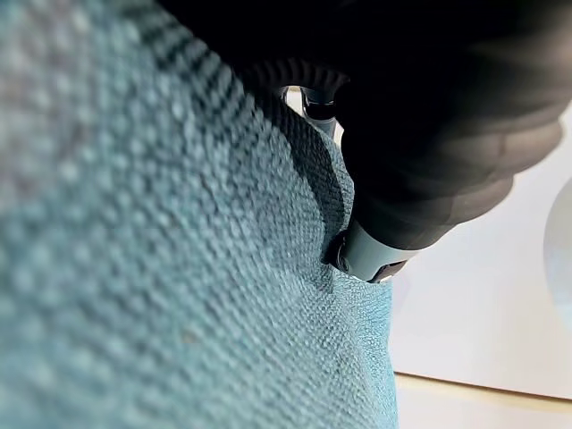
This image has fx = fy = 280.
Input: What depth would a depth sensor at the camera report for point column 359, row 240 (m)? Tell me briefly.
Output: Around 0.09 metres.
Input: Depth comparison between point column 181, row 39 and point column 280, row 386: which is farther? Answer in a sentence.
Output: It's point column 280, row 386.
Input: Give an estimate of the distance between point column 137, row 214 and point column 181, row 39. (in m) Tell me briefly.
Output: ~0.04 metres
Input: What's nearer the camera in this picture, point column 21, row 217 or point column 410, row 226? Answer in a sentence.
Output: It looks like point column 21, row 217 is nearer.
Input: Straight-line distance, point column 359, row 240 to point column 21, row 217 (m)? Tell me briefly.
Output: Around 0.08 metres.
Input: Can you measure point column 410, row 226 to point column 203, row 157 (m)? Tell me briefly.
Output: 0.06 metres or so.
